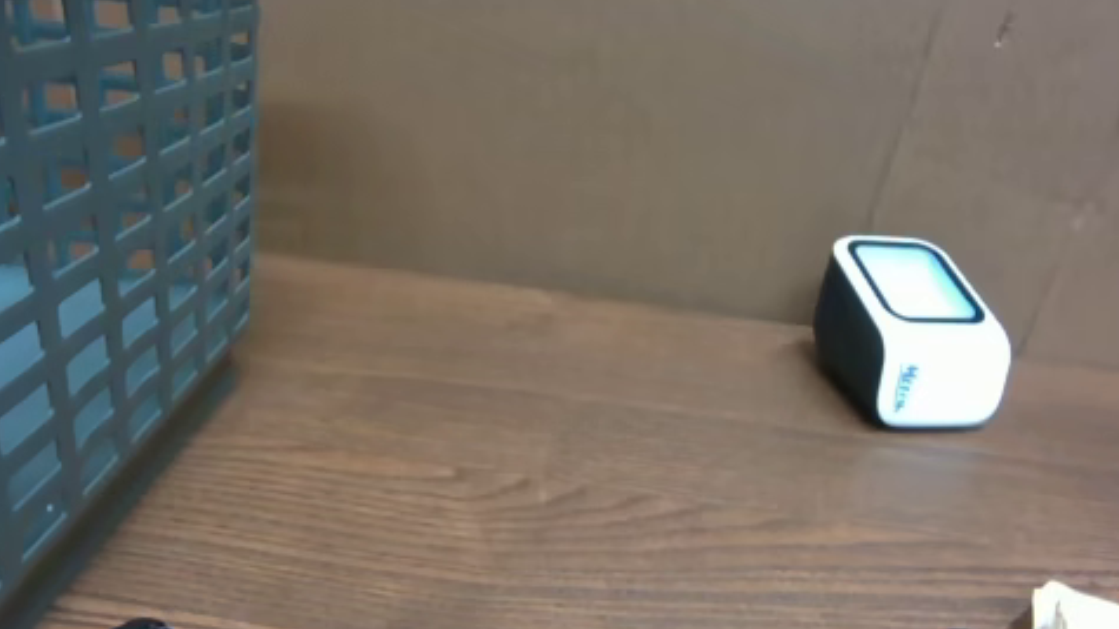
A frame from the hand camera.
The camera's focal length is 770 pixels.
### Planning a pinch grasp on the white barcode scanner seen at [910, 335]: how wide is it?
0.116 metres.

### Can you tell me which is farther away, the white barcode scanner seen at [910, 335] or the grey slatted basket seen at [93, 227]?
The white barcode scanner.

